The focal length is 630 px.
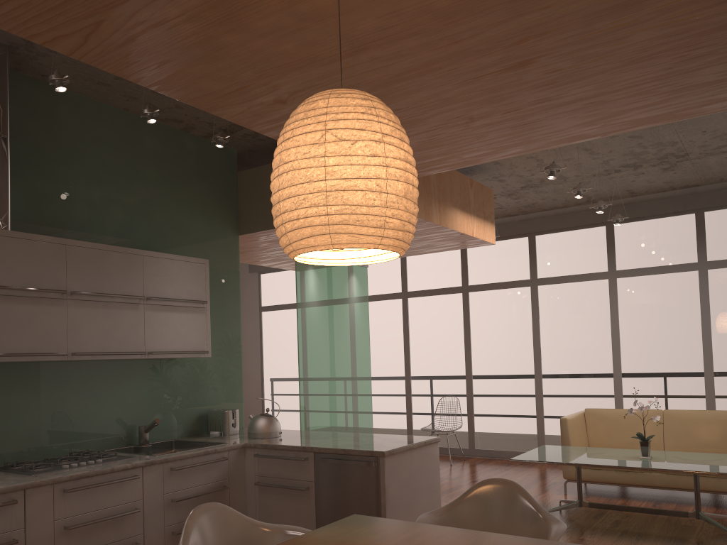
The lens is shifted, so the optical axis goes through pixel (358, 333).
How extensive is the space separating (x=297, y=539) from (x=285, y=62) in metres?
2.01

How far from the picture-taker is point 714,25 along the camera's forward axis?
2.56m

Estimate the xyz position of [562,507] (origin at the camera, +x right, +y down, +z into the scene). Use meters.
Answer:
(1.80, 1.54, 5.53)

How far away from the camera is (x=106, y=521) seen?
3.61 meters

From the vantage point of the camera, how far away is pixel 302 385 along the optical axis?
6305 mm

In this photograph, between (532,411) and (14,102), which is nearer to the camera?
(14,102)

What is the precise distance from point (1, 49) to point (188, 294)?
6.13 feet

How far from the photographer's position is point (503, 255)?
8841 mm

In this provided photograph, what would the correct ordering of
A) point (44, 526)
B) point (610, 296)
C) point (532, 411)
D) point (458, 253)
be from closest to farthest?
point (44, 526), point (610, 296), point (532, 411), point (458, 253)

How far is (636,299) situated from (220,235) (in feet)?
17.3

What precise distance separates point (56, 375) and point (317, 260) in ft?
9.74

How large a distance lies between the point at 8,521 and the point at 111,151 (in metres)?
2.68

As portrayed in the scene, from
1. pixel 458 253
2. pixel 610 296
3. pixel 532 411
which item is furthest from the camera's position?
pixel 458 253

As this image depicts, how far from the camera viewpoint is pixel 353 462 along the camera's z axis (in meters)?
3.99

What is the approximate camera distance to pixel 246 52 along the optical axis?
105 inches

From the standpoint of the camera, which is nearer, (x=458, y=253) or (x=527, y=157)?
(x=527, y=157)

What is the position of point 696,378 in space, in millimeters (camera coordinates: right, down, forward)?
(4019, 540, 7470)

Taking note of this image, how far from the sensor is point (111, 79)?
13.7ft

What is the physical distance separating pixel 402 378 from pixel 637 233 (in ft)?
12.8

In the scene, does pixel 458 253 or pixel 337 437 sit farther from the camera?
pixel 458 253

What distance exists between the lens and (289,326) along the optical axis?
36.2 feet

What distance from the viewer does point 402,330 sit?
9742 millimetres

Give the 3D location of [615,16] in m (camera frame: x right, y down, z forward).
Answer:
(1.01, -1.25, 2.47)
